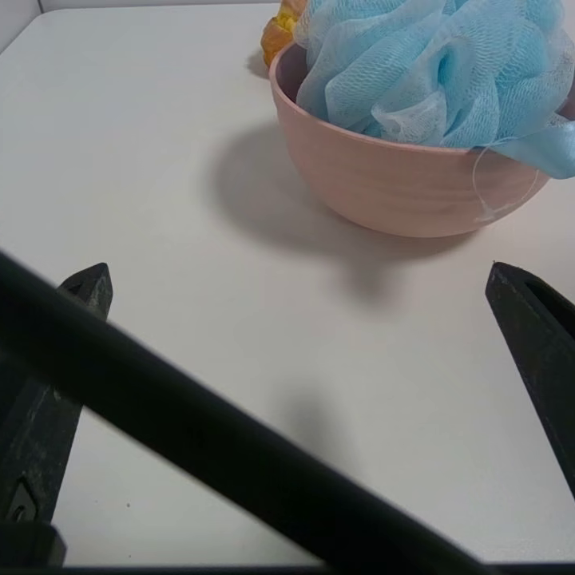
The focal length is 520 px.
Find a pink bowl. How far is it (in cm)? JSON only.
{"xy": [395, 186], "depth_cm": 20.7}
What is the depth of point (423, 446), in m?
0.190
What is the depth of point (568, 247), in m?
0.263
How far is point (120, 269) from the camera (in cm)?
26.2
